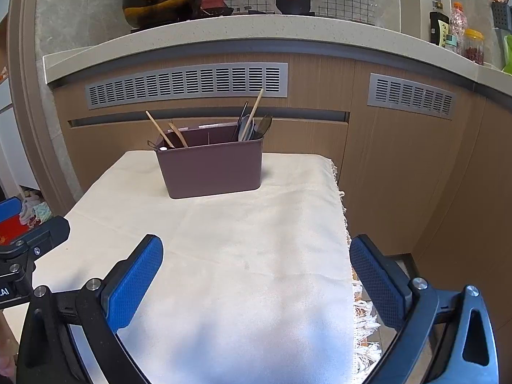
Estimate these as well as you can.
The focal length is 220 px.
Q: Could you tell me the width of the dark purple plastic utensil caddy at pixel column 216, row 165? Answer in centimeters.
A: 17.8 centimeters wide.
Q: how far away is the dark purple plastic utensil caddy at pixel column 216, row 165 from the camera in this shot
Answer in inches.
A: The depth is 14.9 inches.
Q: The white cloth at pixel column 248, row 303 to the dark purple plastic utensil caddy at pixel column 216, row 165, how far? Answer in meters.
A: My estimate is 0.229 meters.
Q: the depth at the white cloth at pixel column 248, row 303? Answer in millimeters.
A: Approximately 228 millimeters.
